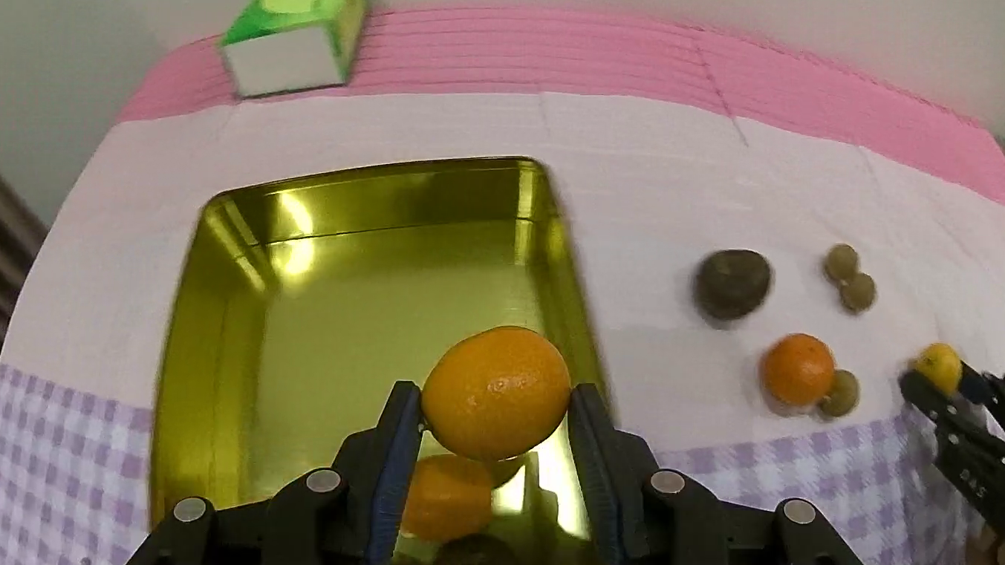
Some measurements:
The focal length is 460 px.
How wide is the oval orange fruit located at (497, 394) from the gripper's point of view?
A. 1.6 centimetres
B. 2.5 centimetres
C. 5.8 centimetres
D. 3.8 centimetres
D. 3.8 centimetres
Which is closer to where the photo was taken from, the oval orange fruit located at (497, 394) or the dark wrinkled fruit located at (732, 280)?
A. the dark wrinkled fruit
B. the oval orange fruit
B. the oval orange fruit
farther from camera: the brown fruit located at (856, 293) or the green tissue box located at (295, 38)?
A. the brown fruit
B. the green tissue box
B. the green tissue box
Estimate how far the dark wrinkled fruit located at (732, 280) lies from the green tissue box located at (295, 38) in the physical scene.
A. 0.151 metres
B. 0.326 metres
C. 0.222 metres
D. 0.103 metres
B. 0.326 metres
